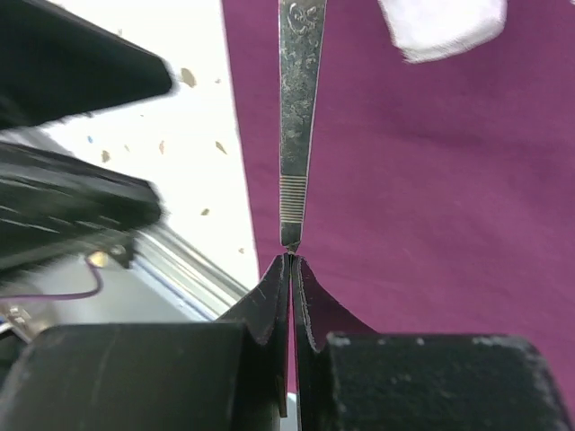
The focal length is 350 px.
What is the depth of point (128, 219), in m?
0.087
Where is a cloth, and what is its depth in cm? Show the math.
Position in the image: (429, 30)
Opposite edges: (390, 31), (501, 31)
Size in the image = 501 - 390 = 111 px
True size ≈ 5.2 cm
Distance from the camera = focal length · true size / size in the image = 350 · 5.2 / 111 = 16.4 cm
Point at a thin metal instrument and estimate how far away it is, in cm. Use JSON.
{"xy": [302, 17], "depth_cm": 8.2}
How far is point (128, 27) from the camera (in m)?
0.281
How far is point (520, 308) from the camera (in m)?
0.221
